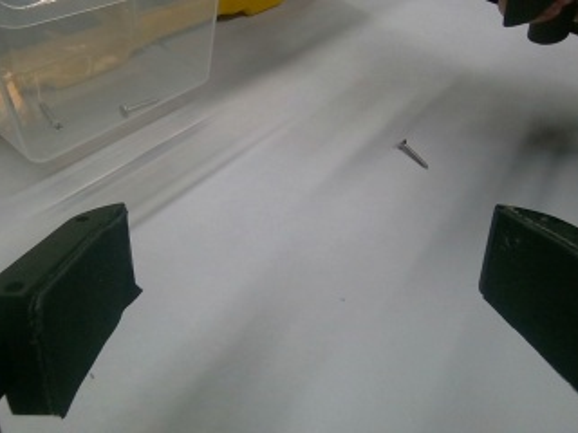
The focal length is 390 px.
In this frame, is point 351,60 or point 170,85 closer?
point 170,85

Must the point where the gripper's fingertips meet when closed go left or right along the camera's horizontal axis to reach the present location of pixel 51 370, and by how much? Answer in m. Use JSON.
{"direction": "left", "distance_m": 0.043}

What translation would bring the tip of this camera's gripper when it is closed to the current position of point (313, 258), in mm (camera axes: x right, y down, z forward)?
(9, 15, 84)

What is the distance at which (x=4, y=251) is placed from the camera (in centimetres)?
16.2

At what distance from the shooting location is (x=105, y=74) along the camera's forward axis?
0.175m

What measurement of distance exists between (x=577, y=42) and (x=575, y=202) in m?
0.299

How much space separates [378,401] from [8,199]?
7.53 inches

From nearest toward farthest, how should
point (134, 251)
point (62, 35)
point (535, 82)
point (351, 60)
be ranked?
point (62, 35) → point (134, 251) → point (351, 60) → point (535, 82)

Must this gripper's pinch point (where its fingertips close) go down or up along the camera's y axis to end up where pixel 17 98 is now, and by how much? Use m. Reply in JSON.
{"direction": "up", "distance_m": 0.053}

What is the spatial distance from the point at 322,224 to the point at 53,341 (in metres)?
0.161

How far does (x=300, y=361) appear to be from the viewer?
162 mm

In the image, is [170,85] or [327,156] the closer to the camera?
[170,85]

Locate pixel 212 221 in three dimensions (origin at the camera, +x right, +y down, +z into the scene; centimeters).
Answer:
(-3.9, 0.2, 19.8)

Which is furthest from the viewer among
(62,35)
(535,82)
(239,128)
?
(535,82)

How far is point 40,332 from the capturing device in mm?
59

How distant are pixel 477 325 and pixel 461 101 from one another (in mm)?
205

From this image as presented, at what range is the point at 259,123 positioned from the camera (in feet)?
0.842

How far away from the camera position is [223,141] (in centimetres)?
23.8

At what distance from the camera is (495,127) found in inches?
12.29

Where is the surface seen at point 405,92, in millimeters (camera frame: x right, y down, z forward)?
(93, -99, 320)

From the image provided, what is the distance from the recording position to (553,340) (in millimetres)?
78

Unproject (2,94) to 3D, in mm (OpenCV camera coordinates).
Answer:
(-109, -46, 141)

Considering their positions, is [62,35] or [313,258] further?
[313,258]

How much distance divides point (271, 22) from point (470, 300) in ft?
0.942

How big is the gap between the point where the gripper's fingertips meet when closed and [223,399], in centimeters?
7.6

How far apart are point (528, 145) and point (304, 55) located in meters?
0.187

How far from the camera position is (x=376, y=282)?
7.70 inches
